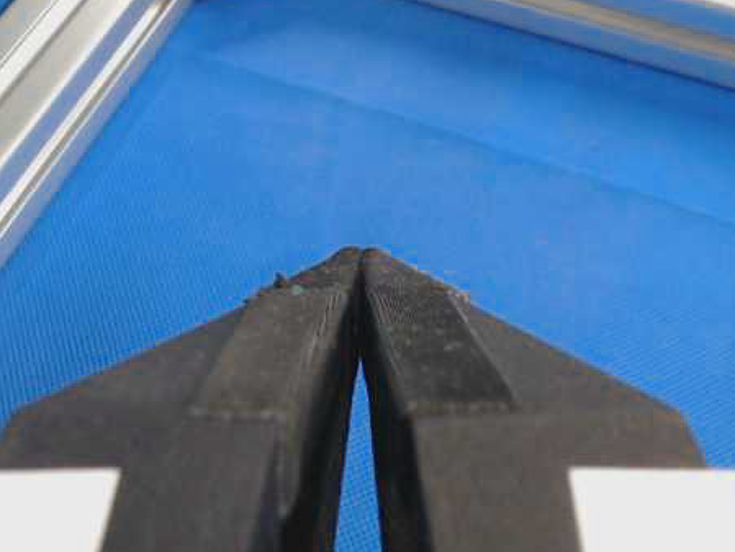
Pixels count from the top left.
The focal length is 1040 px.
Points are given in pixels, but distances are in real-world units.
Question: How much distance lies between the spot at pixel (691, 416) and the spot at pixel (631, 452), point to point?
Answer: 0.183 m.

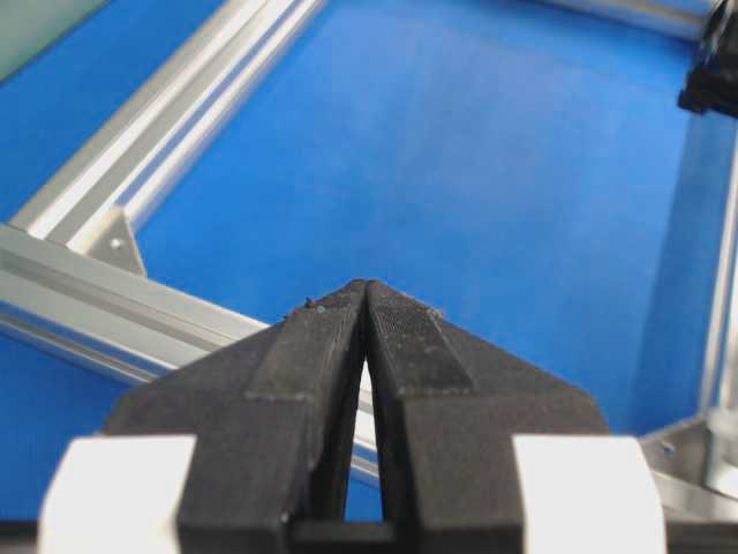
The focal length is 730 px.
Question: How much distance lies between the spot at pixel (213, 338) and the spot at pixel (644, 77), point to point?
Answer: 0.288 m.

